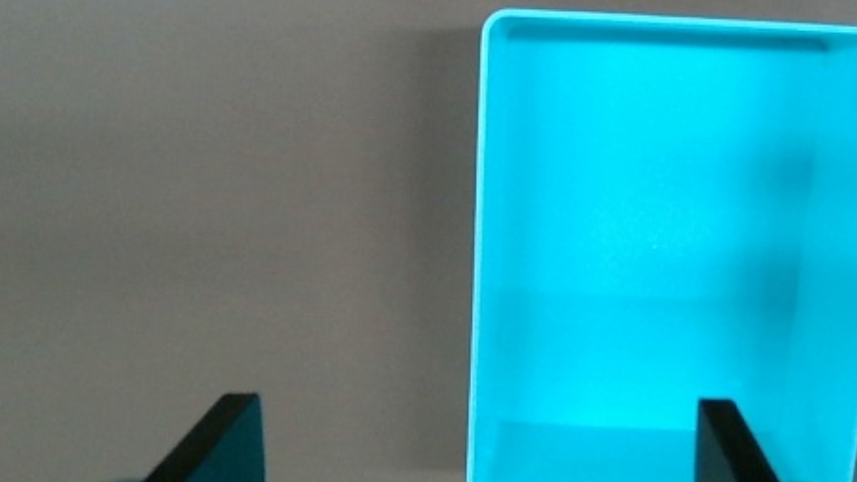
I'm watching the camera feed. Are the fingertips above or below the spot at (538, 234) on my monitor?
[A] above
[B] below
[B]
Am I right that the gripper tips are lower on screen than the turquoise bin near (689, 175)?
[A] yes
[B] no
[A]
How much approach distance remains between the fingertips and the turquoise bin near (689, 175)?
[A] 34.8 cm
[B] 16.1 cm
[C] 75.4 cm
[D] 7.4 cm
[A]
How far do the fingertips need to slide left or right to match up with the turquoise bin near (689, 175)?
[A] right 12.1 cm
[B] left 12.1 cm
[A]
